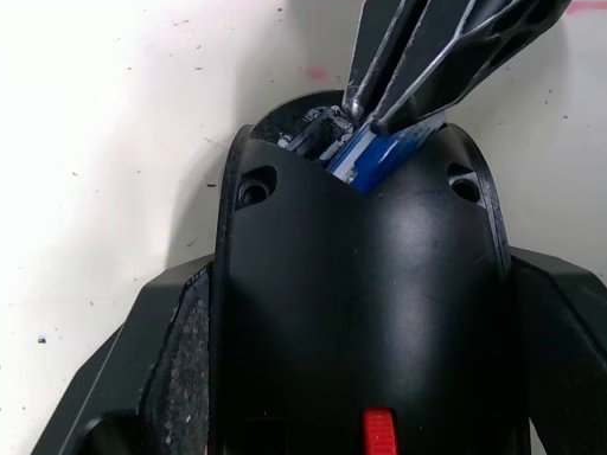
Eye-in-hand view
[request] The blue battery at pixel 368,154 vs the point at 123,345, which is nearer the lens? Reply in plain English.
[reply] Comparing the blue battery at pixel 368,154 with the point at 123,345, the nearer to the camera is the point at 123,345.
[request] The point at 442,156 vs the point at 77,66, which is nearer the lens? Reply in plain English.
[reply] Comparing the point at 442,156 with the point at 77,66, the nearer to the camera is the point at 442,156.
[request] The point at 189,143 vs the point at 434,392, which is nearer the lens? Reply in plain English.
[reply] Comparing the point at 189,143 with the point at 434,392, the nearer to the camera is the point at 434,392.
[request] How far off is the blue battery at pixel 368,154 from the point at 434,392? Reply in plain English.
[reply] The vector from the point at 434,392 to the blue battery at pixel 368,154 has a length of 45 millimetres.
